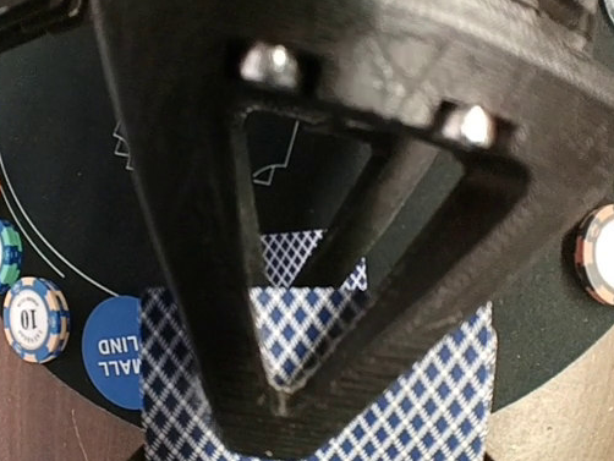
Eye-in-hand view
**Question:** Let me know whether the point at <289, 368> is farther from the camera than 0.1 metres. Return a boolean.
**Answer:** false

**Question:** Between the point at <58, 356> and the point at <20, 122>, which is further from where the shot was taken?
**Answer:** the point at <20, 122>

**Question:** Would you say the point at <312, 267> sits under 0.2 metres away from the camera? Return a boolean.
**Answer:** true

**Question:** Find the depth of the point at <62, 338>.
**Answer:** 0.160 metres

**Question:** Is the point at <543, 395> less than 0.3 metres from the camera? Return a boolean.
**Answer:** true

